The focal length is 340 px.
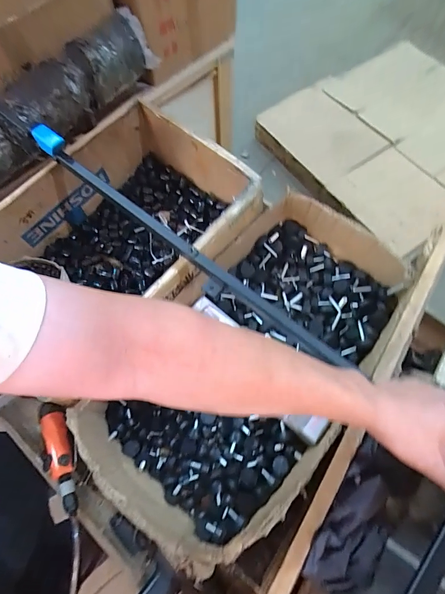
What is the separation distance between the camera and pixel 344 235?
0.66 m

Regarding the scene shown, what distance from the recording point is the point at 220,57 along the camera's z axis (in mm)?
1045

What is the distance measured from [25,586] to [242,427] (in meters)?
0.58

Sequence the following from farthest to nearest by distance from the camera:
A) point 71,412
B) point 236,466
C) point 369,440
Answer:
point 236,466 → point 71,412 → point 369,440

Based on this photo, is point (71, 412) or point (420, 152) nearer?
point (71, 412)

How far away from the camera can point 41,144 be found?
59.5 centimetres

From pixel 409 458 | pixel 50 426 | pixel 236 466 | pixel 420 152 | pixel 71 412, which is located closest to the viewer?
pixel 409 458

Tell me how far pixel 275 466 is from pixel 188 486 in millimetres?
151

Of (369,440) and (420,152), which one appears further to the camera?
(420,152)

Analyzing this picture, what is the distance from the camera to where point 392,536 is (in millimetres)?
418

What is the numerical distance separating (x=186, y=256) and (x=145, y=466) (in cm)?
35.7

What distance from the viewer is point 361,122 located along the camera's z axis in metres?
1.58

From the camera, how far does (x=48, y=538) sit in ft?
2.75

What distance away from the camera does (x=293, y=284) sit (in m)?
0.72

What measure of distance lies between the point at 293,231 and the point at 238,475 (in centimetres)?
47.4

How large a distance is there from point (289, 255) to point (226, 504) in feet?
1.54

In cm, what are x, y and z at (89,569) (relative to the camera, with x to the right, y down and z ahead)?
(-36.3, 74.3, 94.0)

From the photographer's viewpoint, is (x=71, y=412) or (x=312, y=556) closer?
(x=312, y=556)

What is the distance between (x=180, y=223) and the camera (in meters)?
0.80

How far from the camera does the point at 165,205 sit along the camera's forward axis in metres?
0.80

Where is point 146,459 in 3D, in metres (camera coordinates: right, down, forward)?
(-0.129, 0.276, 0.584)

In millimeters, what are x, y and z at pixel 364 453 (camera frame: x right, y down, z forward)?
(187, 206, 453)

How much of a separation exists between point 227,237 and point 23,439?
54.6cm
